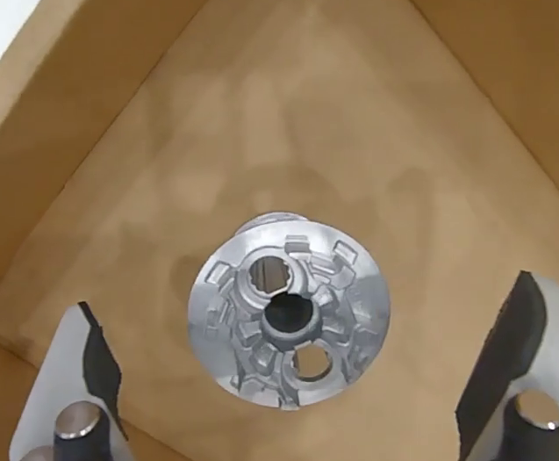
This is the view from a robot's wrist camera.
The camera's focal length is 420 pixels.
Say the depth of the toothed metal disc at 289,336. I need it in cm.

Its depth is about 12 cm.

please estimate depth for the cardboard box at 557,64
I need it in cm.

12 cm from the camera.

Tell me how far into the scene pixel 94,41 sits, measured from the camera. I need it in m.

It's 0.10 m away.

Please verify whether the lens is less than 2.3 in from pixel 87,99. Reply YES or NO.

NO.

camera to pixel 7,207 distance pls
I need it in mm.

It's 130 mm away.

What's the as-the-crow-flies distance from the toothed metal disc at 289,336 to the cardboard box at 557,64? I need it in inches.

Straight line: 4 in.

